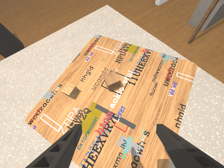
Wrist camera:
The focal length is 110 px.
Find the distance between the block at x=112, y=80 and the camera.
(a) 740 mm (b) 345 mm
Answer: b
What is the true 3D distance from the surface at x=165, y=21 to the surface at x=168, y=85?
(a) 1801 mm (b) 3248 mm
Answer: a
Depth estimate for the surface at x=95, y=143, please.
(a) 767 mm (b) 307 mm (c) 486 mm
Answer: b
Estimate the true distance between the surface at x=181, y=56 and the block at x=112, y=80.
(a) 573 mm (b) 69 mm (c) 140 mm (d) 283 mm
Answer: d
